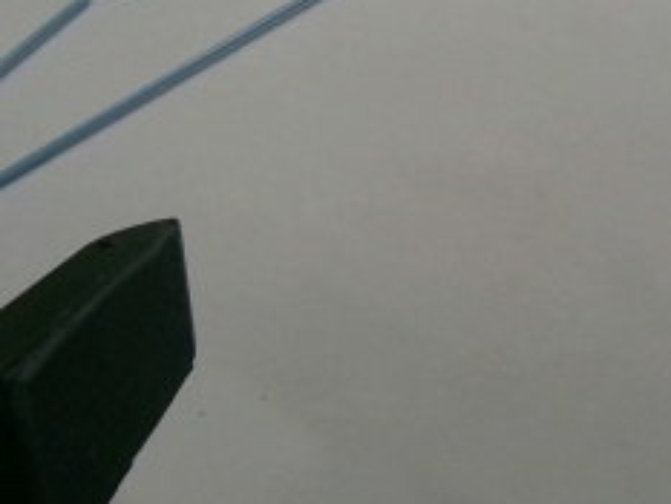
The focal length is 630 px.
Q1. I wonder if pixel (x=565, y=128) is further away from the camera than pixel (x=430, y=433). Reply YES or NO.
A1. YES

Q2. I wonder if pixel (x=64, y=10) is further away from the camera than pixel (x=574, y=1). Reply YES or NO.
A2. YES

Q3. I wonder if pixel (x=90, y=298) is further away from the camera than pixel (x=493, y=67). Reply YES or NO.
A3. NO

